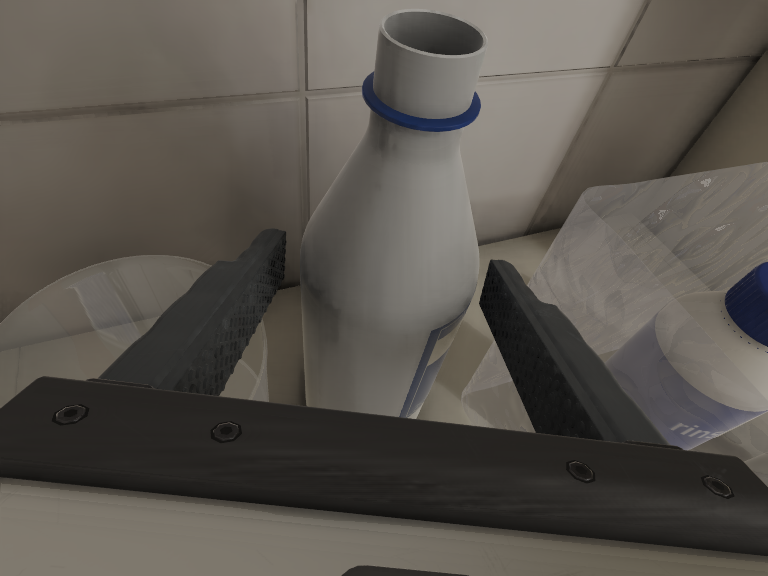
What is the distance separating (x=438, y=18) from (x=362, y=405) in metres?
0.155

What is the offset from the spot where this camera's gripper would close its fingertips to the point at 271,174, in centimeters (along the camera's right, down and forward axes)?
(-6.5, -5.6, 4.2)

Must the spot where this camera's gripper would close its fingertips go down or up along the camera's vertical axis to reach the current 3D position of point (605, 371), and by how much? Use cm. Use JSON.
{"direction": "down", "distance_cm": 3.3}

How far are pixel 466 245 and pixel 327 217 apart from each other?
0.049 meters

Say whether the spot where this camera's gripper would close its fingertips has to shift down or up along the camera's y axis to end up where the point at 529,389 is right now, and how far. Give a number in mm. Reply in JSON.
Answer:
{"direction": "down", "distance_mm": 42}

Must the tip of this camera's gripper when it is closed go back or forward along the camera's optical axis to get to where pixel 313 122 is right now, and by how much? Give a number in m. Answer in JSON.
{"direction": "forward", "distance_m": 0.027}

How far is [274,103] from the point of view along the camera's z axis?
21.9 cm

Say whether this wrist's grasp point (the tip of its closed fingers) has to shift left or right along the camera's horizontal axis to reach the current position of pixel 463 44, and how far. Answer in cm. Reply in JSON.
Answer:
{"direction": "right", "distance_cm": 2.1}

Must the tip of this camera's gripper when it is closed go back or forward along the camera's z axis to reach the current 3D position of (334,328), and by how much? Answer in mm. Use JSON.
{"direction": "back", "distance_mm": 45}

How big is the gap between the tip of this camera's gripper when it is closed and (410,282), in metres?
0.066

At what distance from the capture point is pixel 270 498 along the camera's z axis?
0.061 m

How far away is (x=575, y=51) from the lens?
263mm

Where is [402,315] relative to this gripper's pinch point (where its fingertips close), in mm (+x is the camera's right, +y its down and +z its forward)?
(5, 19, -59)

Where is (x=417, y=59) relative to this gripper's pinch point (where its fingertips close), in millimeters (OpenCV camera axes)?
(7, -45, -105)

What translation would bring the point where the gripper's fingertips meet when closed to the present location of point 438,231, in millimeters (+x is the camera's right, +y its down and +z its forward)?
(16, -8, -70)

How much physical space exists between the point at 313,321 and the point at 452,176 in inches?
3.13

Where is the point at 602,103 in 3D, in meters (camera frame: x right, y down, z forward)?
(0.153, -0.129, 0.307)

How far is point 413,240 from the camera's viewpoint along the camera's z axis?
0.136 metres

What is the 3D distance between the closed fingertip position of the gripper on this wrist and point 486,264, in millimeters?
180

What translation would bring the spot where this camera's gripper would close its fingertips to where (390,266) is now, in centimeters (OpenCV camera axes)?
(0.1, 0.2, -6.8)
